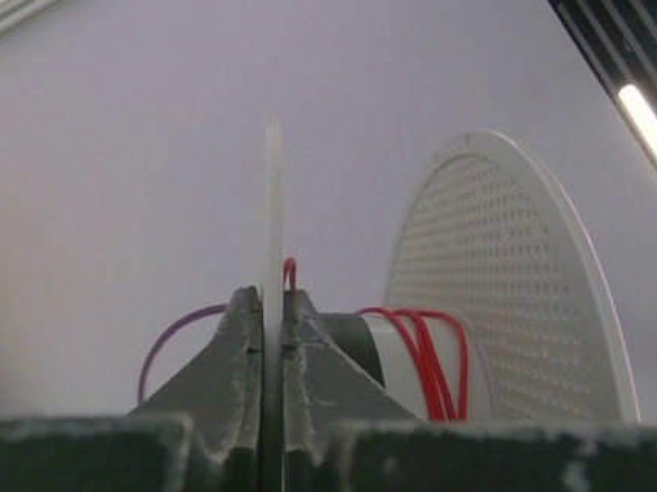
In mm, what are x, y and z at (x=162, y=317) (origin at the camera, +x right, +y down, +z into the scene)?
(-226, 96, 885)

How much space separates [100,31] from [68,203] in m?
0.25

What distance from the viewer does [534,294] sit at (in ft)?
0.55

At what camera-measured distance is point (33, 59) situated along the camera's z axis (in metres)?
0.89

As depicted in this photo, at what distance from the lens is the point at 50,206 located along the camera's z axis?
88.4 centimetres

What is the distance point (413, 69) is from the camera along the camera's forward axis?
920 millimetres

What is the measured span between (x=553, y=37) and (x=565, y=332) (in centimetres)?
87.8

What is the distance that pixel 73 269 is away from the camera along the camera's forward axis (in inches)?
34.68

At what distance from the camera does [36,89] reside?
891 mm

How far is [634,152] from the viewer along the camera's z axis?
931 mm

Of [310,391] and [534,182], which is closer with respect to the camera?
[310,391]

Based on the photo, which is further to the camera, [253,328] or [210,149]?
[210,149]

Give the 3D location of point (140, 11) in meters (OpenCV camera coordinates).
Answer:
(-0.265, -0.331, 0.904)

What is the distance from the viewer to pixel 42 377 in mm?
871

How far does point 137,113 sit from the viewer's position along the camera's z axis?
2.943 ft

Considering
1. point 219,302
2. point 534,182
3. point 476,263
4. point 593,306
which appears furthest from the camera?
point 219,302

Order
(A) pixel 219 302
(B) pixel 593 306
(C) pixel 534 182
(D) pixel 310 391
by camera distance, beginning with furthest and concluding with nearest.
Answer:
1. (A) pixel 219 302
2. (C) pixel 534 182
3. (B) pixel 593 306
4. (D) pixel 310 391

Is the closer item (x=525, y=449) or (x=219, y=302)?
(x=525, y=449)

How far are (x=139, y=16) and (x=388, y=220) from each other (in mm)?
451

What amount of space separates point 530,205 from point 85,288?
2.658ft

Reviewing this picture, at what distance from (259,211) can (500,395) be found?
736 mm

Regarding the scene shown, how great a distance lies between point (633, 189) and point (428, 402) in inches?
32.90

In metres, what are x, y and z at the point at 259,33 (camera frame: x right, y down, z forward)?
(-0.098, -0.298, 0.912)
